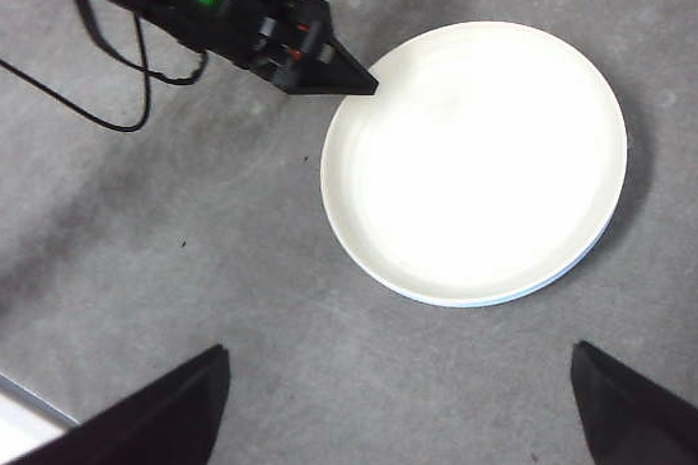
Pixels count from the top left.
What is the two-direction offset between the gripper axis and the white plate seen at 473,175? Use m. right: 0.053, down: 0.045
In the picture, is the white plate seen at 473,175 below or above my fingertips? above
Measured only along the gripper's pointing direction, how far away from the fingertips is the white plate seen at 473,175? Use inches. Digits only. 11.6
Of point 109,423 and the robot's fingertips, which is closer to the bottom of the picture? point 109,423
